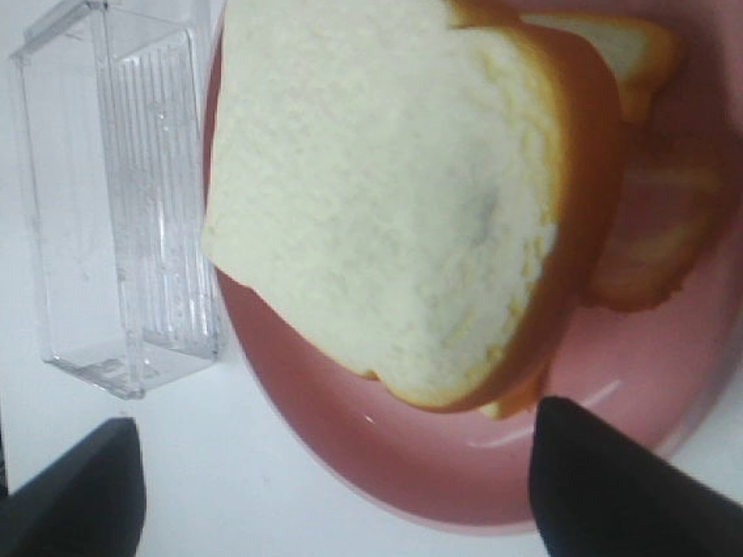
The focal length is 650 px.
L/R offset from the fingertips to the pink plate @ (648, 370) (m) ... right by 0.083
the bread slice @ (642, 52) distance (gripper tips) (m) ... 0.109
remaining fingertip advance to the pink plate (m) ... 0.045
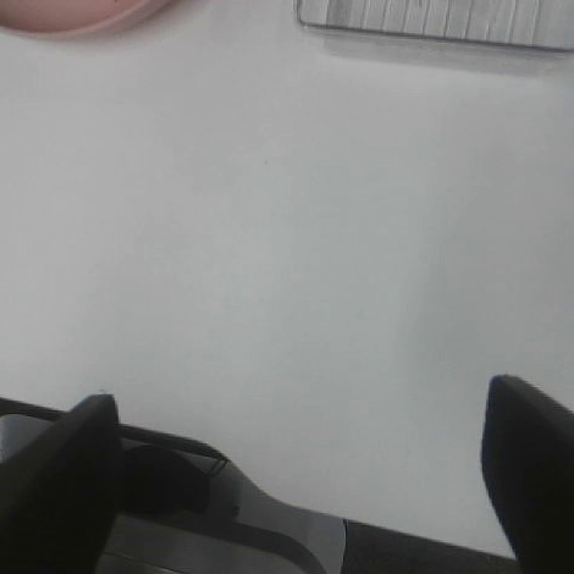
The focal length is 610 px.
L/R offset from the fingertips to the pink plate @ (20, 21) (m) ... left by 0.148
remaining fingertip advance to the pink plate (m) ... 0.281
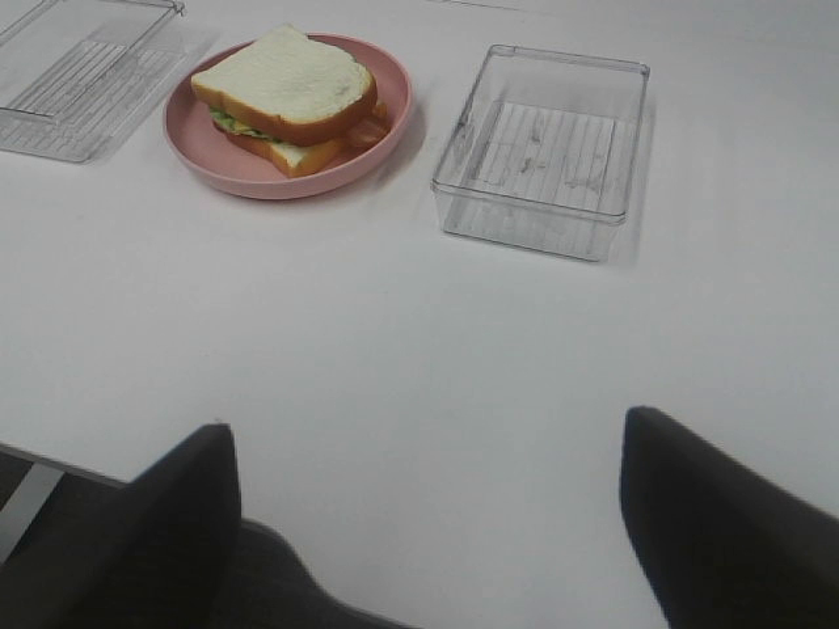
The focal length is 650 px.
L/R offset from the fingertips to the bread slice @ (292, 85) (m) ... left by 0.089
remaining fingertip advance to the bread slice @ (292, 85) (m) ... 0.437
